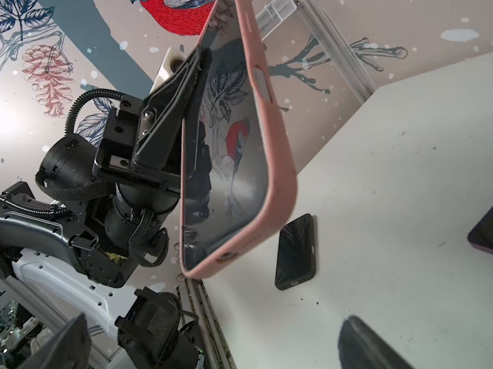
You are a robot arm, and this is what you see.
Sliding the pink case at (x=272, y=217) over to the phone at (x=236, y=157) would move it in the image in this vertical direction: up.
In image coordinates, the gripper lies on the following side of the pink case at (x=272, y=217): left.
